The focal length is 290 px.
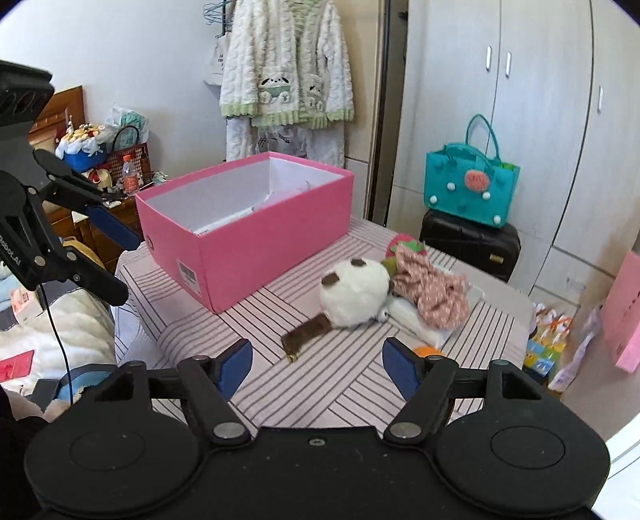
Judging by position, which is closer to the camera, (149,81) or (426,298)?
(426,298)

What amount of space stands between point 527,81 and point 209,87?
4.907 ft

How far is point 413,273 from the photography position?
0.33m

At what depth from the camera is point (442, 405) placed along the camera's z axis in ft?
0.23

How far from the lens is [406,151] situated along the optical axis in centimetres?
107.3

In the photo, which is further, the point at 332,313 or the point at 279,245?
the point at 279,245

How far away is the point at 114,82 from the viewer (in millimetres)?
937

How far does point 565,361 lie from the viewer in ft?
2.77

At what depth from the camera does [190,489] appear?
39mm

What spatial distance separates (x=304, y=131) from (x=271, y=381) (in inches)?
50.21

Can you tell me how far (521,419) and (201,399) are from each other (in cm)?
7.9

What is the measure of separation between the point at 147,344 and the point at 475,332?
0.42m

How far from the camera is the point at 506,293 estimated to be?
407 millimetres

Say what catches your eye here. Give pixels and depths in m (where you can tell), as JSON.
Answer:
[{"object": "floral cloth", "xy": [433, 289], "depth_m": 0.317}, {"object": "white panda plush", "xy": [354, 291], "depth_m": 0.314}, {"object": "pink box", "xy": [255, 244], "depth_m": 0.351}, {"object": "orange ball", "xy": [426, 351]}, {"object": "cluttered wooden dresser", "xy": [109, 235]}]

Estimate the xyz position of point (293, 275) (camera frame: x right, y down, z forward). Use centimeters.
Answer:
(-3.3, -0.4, 42.2)

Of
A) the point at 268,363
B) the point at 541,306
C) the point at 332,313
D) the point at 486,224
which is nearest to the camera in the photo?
the point at 268,363

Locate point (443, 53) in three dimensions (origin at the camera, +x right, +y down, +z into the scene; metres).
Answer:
(0.458, -0.809, 0.774)

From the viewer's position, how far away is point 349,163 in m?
1.39
